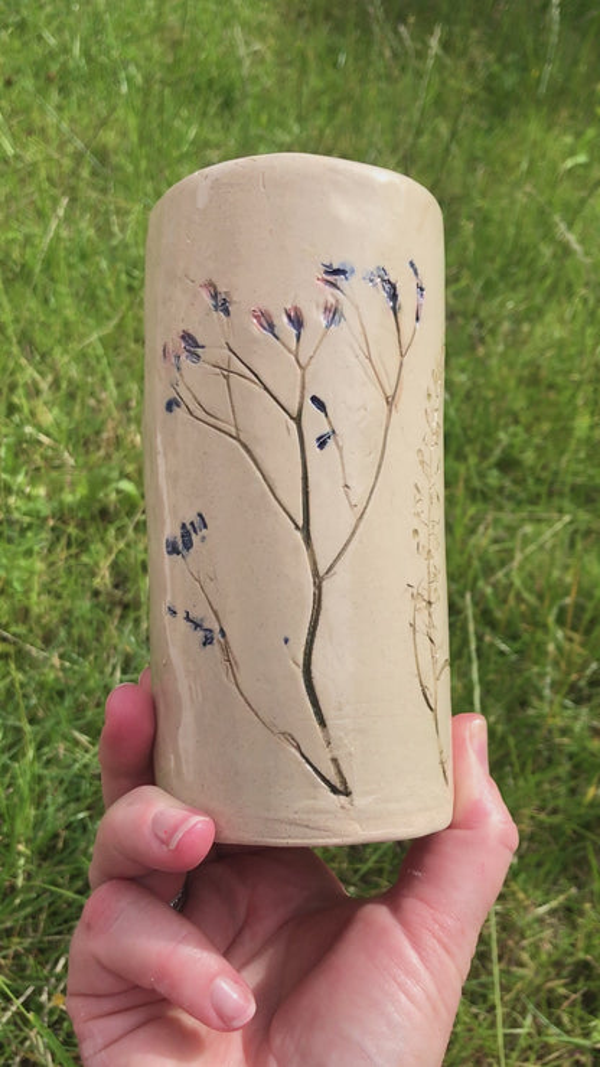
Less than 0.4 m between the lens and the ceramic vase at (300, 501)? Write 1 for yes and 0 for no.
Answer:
1
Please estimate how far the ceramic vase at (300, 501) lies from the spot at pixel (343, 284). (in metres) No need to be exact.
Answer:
Approximately 0.05 m.
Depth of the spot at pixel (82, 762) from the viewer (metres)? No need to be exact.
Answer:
Approximately 0.44 m.
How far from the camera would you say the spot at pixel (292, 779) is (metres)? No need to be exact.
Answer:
Approximately 0.32 m.
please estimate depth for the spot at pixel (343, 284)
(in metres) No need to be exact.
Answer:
Approximately 0.32 m.
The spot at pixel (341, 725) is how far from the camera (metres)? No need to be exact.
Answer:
Approximately 0.32 m.
